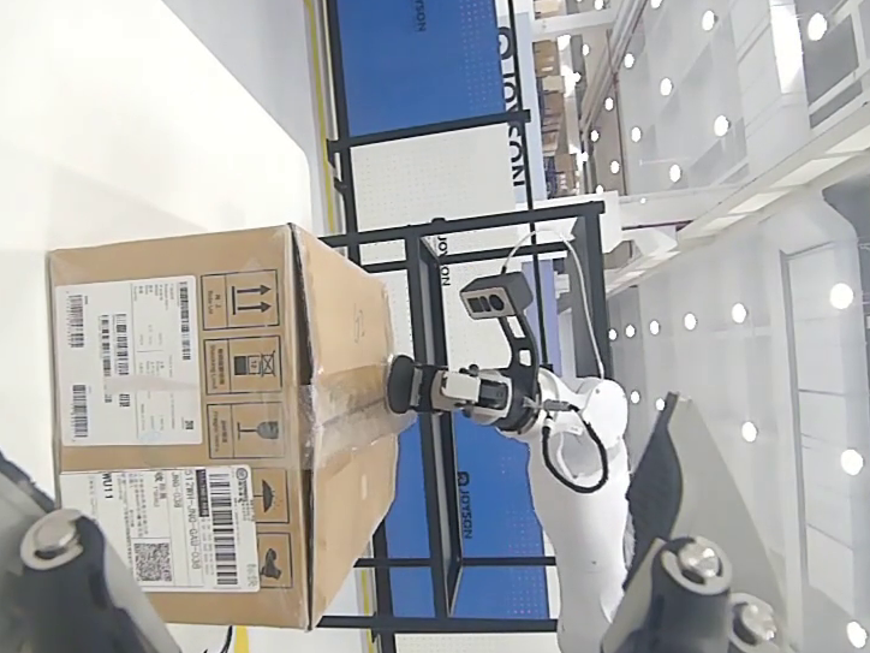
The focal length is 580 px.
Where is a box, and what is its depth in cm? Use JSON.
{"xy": [224, 425], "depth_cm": 33.8}
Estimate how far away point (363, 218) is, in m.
3.378
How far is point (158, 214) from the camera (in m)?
0.486
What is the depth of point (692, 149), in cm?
500.8
